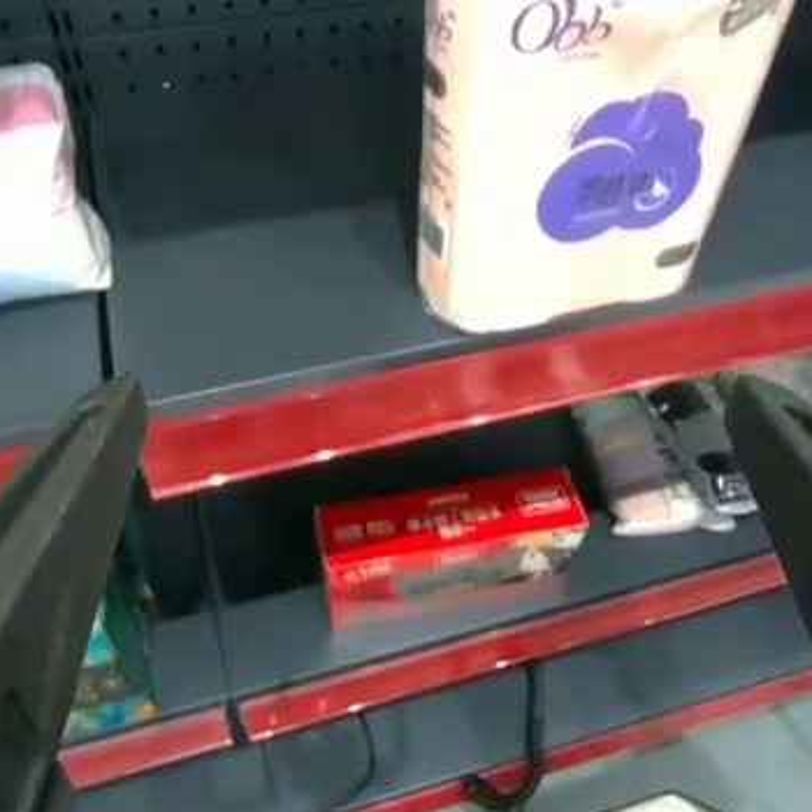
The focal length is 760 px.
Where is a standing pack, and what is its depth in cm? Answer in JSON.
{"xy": [595, 151], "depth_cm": 33.7}
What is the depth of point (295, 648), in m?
0.708
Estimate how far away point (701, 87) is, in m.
0.330
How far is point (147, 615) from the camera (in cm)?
71.9
